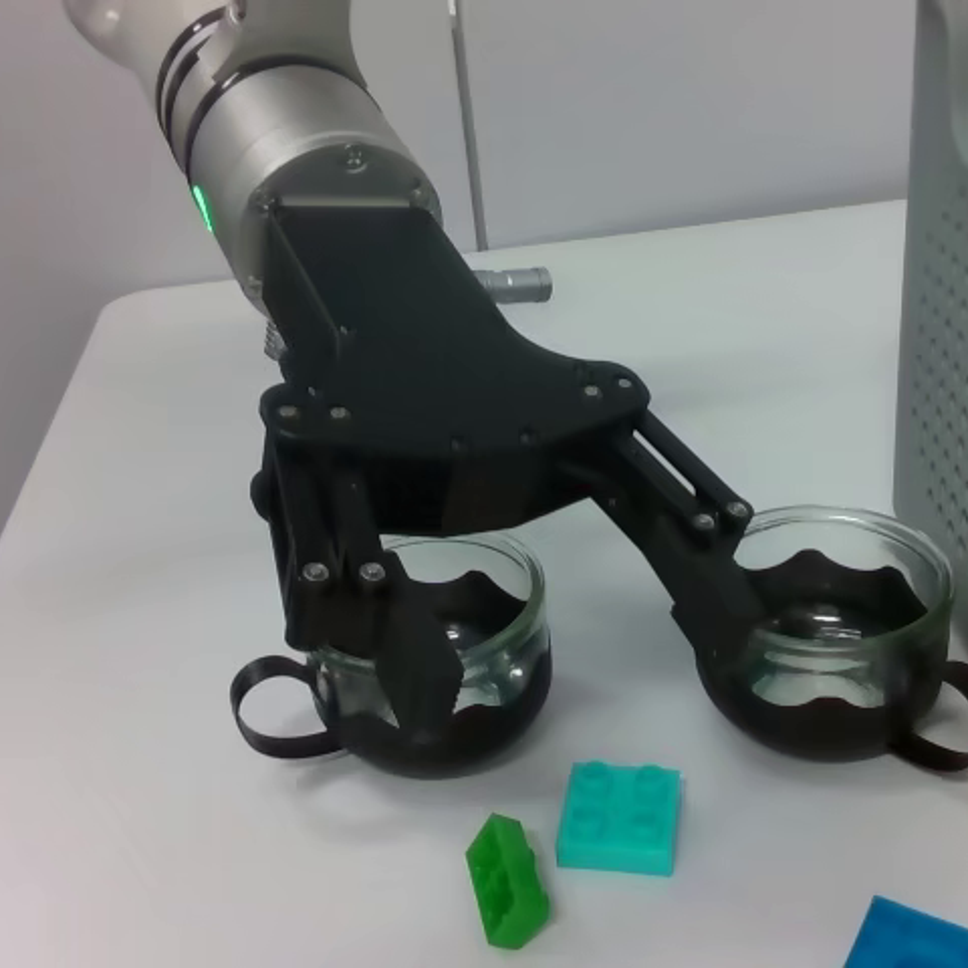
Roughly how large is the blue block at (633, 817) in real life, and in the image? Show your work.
True span ≈ 3.1 cm
Edges: (564, 811), (676, 822)
Apparent span = √((676 - 564)² + (822 - 811)²) = 113 px
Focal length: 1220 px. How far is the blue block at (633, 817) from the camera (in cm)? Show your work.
Distance = focal length · true span / apparent span = 1220 · 3.1 / 113 = 33.5 cm
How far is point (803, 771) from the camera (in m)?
0.361
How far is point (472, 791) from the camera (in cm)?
36.5
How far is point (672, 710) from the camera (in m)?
0.387
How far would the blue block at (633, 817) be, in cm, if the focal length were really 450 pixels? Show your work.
Distance = focal length · true span / apparent span = 450 · 3.1 / 113 = 12.3 cm
